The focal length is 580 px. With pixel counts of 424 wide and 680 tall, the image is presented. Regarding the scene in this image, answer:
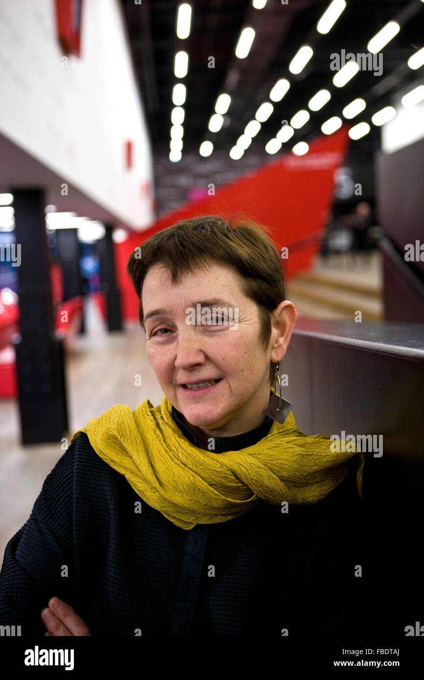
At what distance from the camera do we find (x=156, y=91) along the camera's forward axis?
1725 centimetres

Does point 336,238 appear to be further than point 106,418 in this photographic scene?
Yes

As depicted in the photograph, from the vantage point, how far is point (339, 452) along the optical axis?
1.16 metres

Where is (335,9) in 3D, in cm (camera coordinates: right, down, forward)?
(151, -405, 714)

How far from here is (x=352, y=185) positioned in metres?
21.4

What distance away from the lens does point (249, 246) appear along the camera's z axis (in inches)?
45.5

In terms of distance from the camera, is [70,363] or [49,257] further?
[70,363]

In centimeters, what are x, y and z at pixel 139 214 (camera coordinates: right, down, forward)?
(-183, -317, 1469)

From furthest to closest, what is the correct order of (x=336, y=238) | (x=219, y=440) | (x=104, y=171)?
1. (x=336, y=238)
2. (x=104, y=171)
3. (x=219, y=440)

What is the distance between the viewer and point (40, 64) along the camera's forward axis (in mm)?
4156

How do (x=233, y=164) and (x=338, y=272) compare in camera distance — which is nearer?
(x=338, y=272)

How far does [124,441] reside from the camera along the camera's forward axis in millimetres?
1135

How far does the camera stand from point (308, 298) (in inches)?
436

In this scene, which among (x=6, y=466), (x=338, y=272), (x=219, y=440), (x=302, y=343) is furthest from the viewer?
(x=338, y=272)

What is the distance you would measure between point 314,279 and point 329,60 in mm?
4677

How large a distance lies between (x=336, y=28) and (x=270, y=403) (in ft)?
36.3

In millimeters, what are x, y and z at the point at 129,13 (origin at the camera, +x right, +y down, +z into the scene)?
(-1727, -6792, 12141)

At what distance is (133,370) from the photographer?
325 inches

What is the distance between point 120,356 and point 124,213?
2722 mm

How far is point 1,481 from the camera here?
13.7ft

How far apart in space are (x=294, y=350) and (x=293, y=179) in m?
11.0

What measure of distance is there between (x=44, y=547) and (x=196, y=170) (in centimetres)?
2138

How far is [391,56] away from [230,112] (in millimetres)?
4593
